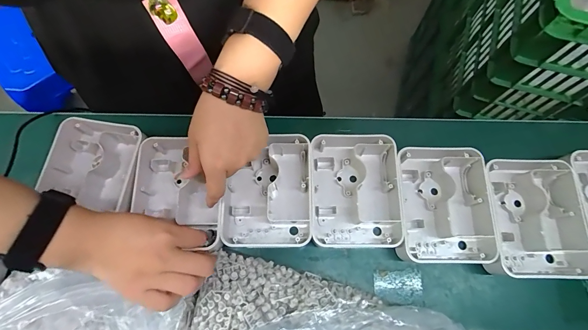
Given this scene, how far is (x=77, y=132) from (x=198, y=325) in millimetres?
277

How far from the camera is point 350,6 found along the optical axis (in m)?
1.298

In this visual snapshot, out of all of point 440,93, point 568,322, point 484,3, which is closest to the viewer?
point 568,322

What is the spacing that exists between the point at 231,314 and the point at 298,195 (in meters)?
0.148

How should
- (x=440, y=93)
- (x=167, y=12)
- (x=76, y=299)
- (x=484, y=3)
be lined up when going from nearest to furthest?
(x=167, y=12), (x=76, y=299), (x=484, y=3), (x=440, y=93)

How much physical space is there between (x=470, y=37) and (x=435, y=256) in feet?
1.730

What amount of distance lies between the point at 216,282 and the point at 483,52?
0.609 m

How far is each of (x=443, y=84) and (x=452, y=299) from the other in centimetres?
55.9

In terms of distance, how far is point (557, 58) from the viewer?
45.7 centimetres

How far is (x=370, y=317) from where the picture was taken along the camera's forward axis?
27.6 cm

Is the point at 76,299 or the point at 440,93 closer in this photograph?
the point at 76,299

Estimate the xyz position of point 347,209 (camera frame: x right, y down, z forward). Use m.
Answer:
(0.064, 0.054, 0.381)

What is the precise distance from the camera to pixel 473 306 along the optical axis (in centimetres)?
35.4

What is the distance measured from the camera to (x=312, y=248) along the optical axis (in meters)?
0.376

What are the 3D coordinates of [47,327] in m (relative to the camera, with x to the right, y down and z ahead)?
(-0.237, 0.156, 0.307)

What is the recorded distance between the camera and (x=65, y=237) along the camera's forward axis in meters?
0.263

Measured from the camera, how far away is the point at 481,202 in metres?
0.360

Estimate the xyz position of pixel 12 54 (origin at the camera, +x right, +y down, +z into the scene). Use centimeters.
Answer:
(-68.3, -26.9, 77.4)

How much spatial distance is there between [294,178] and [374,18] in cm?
114.9

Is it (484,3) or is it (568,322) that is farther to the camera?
(484,3)

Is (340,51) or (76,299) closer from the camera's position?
(76,299)

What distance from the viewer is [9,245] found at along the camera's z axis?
0.823 ft

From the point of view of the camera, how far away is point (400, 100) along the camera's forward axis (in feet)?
3.644
